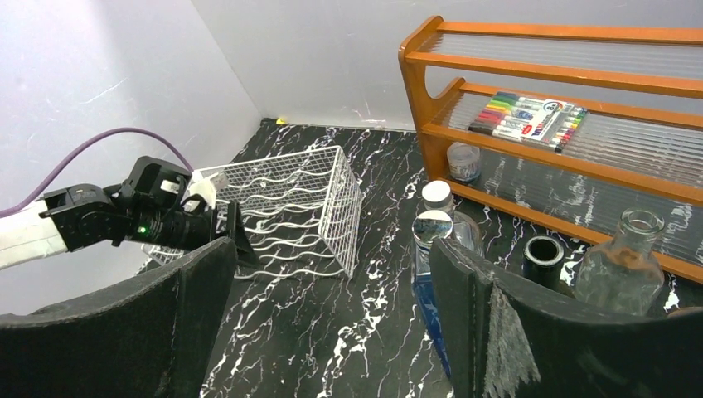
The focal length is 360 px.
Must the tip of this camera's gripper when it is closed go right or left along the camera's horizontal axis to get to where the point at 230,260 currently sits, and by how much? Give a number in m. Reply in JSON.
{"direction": "left", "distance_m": 0.040}

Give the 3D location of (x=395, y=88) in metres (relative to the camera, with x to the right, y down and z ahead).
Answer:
(0.100, -0.267, 0.838)

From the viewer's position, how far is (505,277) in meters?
0.098

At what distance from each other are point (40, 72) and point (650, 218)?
0.964m

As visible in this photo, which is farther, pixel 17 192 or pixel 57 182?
pixel 57 182

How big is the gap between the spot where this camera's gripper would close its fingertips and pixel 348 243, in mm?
535

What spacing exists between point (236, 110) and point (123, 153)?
0.347 meters

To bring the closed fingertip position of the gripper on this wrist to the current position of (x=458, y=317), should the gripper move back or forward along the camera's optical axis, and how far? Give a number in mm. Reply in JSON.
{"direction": "back", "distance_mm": 35}

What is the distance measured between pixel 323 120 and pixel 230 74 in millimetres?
307

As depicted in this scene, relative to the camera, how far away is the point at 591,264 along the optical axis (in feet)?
1.154

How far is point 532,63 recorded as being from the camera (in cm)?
42.1

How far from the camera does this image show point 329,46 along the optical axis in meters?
0.832

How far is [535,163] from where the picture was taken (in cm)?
68.9

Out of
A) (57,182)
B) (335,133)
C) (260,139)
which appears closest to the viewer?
(57,182)

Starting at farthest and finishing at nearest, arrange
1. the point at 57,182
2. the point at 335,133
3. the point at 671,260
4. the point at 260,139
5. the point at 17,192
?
the point at 260,139, the point at 335,133, the point at 57,182, the point at 17,192, the point at 671,260

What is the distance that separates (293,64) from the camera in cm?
92.4

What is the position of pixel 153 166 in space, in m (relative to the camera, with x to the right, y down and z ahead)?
(-0.267, -0.049, 0.481)

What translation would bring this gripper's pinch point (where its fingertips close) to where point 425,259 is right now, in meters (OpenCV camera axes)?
(0.070, 0.030, 0.152)

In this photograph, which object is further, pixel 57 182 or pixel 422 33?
pixel 57 182

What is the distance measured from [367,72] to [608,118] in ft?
1.651

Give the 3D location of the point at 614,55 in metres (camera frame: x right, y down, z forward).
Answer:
(0.288, -0.161, 0.390)

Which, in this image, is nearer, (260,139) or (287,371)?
(287,371)

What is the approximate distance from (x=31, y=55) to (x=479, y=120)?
2.696ft

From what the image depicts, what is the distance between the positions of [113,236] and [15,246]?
0.093 m

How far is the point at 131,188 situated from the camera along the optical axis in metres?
0.472

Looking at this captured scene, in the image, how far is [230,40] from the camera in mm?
957

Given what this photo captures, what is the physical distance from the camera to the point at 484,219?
25.52 inches
